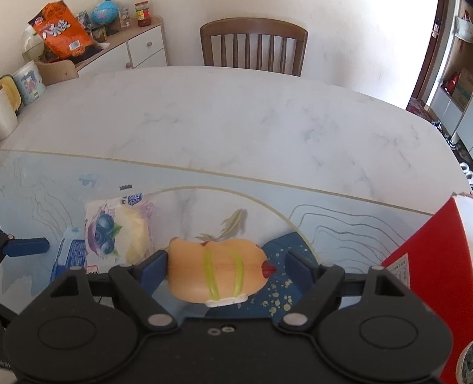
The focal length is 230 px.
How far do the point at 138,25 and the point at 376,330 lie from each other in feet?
4.166

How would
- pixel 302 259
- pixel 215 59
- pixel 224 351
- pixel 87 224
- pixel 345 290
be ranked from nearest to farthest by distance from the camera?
pixel 224 351 → pixel 345 290 → pixel 302 259 → pixel 87 224 → pixel 215 59

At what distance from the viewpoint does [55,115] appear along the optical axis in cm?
36.8

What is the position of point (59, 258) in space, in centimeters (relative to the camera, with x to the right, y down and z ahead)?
(-17.1, 6.3, 16.6)

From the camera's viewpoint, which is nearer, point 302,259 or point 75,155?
point 302,259

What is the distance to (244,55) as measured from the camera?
2.977ft

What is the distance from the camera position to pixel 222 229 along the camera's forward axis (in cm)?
20.8

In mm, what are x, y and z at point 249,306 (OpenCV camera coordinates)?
(10, 90, 165)

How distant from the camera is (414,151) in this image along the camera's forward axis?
0.288 meters

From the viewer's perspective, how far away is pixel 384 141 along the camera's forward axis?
29.6cm

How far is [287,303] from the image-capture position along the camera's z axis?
166 millimetres

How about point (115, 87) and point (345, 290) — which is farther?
point (115, 87)

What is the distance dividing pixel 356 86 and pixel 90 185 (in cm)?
115.0

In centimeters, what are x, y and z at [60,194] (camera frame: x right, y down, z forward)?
(-22.9, 0.1, 23.4)

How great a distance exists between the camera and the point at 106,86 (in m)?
0.420

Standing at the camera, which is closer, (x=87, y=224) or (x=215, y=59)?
(x=87, y=224)

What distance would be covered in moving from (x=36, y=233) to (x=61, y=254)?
80 millimetres

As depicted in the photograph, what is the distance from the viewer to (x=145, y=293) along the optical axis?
67 millimetres

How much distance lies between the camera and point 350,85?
934 millimetres

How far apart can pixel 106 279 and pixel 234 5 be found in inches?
43.34

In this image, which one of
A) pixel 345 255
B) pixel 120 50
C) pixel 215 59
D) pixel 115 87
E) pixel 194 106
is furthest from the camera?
pixel 215 59

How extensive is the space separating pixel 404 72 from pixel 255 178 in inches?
43.50

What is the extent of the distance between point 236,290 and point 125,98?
39.7 centimetres
